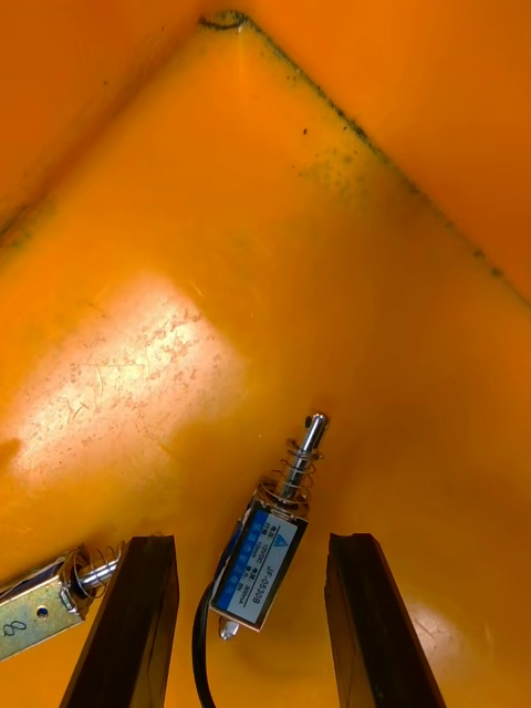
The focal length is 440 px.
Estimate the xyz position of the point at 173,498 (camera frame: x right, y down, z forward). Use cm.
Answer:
(-2.2, 4.1, 11.5)

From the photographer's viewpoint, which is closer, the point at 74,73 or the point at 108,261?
the point at 74,73

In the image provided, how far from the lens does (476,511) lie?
112 mm

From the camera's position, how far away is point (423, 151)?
95mm

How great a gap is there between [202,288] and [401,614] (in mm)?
81

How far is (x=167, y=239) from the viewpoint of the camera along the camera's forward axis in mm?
110

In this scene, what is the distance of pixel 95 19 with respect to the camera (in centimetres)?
8.3

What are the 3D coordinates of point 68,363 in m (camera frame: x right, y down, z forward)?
(-0.049, 0.005, 0.113)

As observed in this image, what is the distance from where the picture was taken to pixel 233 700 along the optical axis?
0.389 ft

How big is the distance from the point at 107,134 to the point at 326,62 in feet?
0.18

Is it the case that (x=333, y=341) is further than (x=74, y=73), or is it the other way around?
(x=333, y=341)

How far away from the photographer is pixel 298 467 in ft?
0.34

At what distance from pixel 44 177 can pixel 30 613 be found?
10.5 cm

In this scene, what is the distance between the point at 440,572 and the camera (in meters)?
0.11

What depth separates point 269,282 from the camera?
110 millimetres

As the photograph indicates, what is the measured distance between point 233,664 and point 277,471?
0.06 meters

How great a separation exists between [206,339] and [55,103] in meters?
0.06

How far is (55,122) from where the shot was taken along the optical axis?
0.10m

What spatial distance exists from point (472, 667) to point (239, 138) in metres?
0.15

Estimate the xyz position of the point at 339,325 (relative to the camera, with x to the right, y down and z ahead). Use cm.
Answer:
(2.1, -0.4, 11.0)
